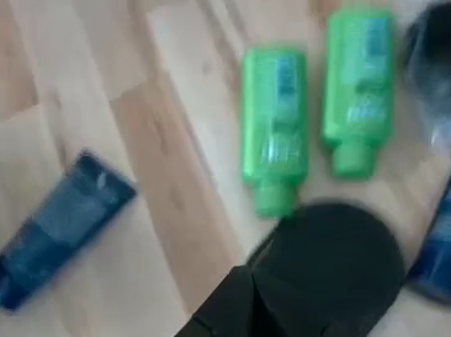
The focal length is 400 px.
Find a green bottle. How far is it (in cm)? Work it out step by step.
Location: (274, 111)
Edges: (272, 47), (275, 215)
Apparent size = sqrt((275 - 272)^2 + (215 - 47)^2) = 168 px
Physical size: about 10.0 cm
Distance from the camera = focal length * physical size / apparent size = 400 * 10.0 / 168 = 23.8 cm
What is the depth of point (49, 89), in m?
0.276
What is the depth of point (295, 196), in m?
0.229
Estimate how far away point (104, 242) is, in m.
0.249
